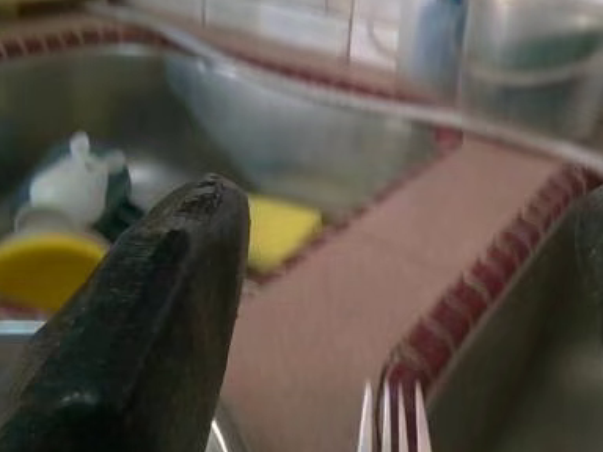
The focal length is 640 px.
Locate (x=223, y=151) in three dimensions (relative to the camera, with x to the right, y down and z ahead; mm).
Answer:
(-74, -72, 611)

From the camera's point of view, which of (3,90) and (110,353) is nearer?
(110,353)

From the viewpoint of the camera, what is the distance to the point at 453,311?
0.26 meters

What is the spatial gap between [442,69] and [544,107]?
0.11 metres

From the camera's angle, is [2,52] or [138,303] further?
[2,52]

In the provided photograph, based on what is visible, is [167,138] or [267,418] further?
[167,138]

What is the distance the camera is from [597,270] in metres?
0.09

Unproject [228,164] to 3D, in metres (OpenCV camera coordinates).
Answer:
(-0.070, -0.060, 0.613)

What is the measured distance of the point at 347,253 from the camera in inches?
11.52

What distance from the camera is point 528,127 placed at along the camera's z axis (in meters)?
0.40

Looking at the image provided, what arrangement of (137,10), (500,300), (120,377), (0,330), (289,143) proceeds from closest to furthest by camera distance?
(120,377)
(0,330)
(500,300)
(289,143)
(137,10)

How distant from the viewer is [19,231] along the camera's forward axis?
52.6 cm

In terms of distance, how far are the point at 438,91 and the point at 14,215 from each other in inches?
14.00

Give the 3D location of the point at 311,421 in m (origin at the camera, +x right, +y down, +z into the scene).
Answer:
(0.004, 0.061, 0.204)

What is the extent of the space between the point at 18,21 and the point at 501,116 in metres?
0.48

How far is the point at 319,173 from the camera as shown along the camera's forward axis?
0.55 meters

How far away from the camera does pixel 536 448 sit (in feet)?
1.26

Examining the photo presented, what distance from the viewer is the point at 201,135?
2.036ft

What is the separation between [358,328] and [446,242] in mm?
82

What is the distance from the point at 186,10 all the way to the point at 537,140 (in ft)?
1.47

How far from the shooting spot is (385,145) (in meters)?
0.49

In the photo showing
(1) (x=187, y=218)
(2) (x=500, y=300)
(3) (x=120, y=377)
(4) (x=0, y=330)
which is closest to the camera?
(3) (x=120, y=377)

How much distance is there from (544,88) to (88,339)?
1.219 ft
